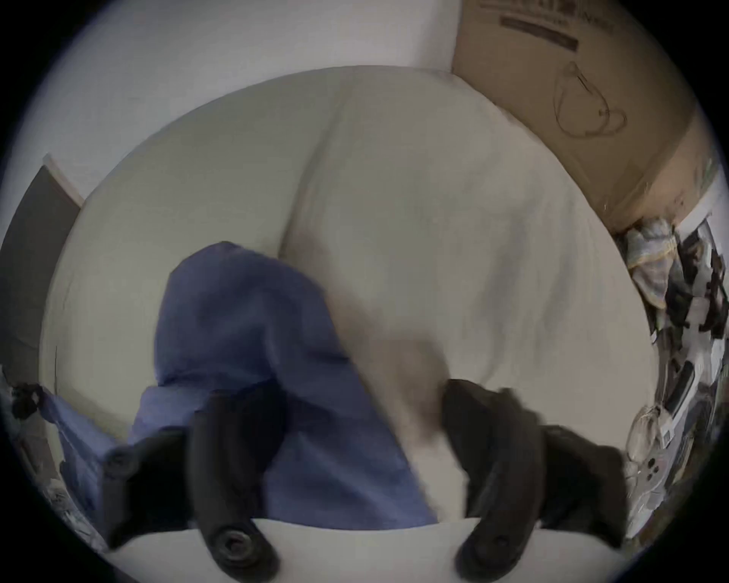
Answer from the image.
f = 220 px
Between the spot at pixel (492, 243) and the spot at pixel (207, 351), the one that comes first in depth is the spot at pixel (207, 351).
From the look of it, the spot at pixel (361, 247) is 4.9 inches from the camera.
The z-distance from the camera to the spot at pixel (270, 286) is 4.4 inches.
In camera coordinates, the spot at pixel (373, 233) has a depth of 5.0 inches.
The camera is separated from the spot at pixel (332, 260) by 4.7 inches.
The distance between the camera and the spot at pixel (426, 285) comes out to 4.5 inches.
